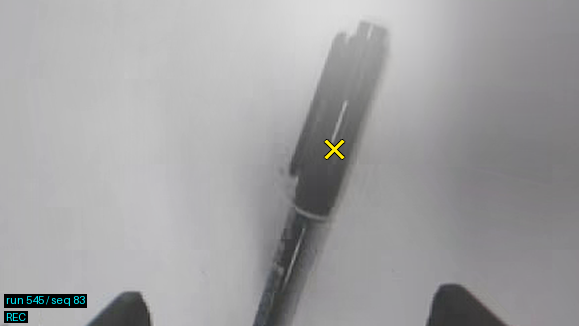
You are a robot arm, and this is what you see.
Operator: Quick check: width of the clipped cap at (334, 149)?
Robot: 1.3 centimeters
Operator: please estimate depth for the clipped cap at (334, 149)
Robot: 16.4 centimeters
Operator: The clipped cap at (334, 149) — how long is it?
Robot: 4.9 centimeters
